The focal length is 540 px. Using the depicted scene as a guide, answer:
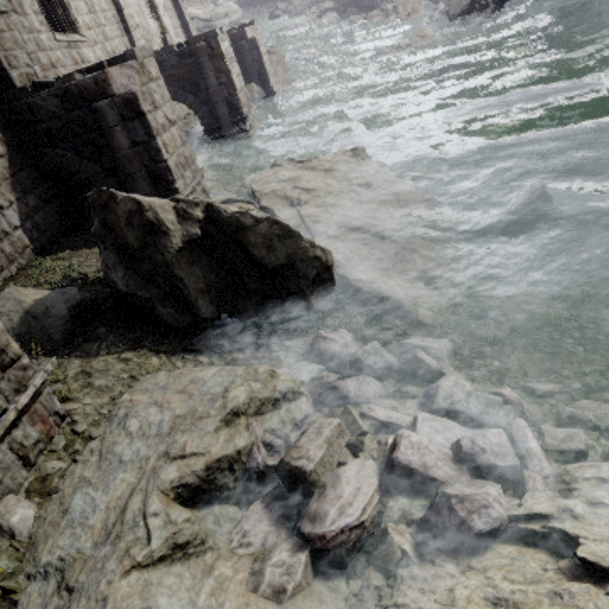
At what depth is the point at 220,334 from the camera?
332 inches

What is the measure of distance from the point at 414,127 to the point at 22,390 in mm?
16470

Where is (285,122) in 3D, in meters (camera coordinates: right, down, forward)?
(-0.73, -7.47, 22.87)

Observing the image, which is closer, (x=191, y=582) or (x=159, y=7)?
(x=191, y=582)

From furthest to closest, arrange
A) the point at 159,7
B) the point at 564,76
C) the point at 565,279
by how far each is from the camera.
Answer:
the point at 159,7, the point at 564,76, the point at 565,279

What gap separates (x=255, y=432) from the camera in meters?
5.92

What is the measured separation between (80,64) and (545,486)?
16.6 metres

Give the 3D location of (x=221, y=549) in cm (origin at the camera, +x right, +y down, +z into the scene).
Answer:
(-77, 230, 494)

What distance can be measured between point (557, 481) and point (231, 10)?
264 feet

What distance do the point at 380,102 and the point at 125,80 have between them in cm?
1457

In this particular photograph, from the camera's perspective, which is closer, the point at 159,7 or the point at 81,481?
the point at 81,481

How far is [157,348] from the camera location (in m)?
8.15

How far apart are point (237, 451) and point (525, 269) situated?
6.23 metres

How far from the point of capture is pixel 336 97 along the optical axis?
2625 cm

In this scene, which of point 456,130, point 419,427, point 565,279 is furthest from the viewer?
point 456,130

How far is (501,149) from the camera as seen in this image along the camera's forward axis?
1544 cm

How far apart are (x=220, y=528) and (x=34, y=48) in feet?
44.1

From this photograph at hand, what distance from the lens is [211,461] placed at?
5577mm

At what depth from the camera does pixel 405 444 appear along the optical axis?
5.27 meters

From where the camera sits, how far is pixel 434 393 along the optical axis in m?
6.23

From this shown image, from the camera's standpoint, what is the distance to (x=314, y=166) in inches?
538

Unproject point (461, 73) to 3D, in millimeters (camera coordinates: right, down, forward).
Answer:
(7239, -10523, 25292)

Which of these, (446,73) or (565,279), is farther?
(446,73)
